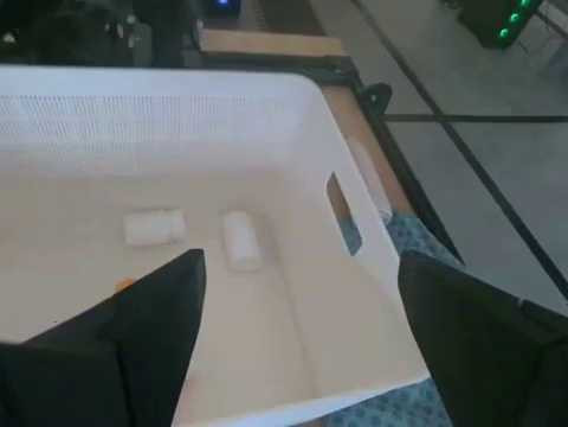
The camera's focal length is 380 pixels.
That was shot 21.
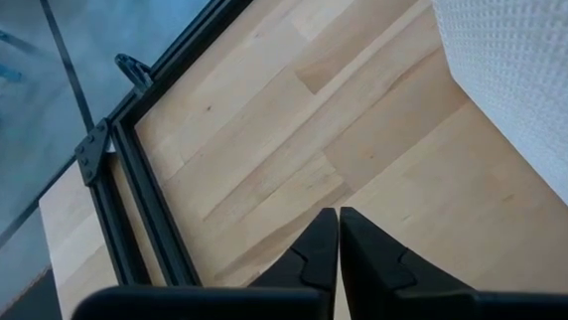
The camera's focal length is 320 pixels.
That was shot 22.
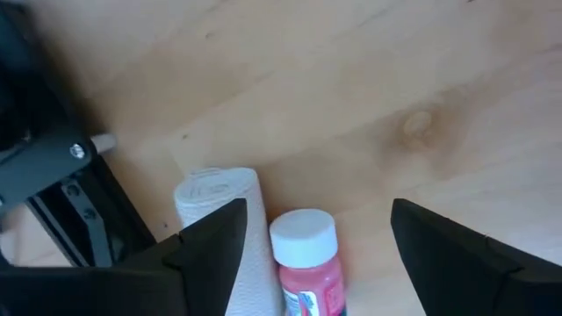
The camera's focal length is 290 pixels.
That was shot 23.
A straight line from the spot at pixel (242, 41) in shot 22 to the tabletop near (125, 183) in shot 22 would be 0.210 m long.
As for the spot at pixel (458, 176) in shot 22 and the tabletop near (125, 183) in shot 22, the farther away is the tabletop near (125, 183) in shot 22.
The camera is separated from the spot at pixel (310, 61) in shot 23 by 0.152 m.
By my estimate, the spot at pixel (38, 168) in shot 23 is 0.194 m from the camera.
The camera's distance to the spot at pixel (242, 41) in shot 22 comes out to 0.352 m.
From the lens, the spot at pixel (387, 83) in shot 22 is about 0.263 m away.
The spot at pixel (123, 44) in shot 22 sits 2.165 m from the camera.
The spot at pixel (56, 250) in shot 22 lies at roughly 0.415 m from the camera.
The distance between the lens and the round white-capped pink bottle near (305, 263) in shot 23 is 0.151 m.
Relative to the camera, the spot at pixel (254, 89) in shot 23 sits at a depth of 0.164 m.
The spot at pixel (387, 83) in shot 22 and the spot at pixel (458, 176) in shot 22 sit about 0.094 m from each other.
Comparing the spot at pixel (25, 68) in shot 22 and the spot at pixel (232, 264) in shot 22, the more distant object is the spot at pixel (25, 68) in shot 22.
